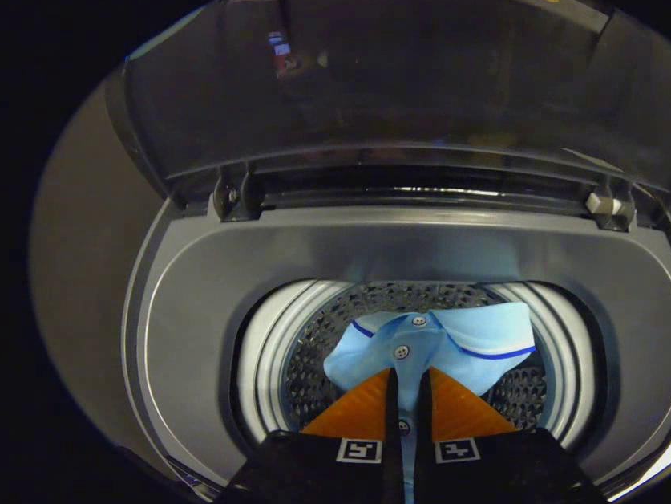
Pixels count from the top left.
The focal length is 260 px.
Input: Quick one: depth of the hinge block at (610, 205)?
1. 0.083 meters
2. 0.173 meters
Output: 1
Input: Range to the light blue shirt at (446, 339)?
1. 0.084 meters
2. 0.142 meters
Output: 2
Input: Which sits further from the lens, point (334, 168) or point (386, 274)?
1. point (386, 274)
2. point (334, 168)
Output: 1
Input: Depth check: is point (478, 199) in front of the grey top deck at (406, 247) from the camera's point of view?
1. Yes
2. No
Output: 1
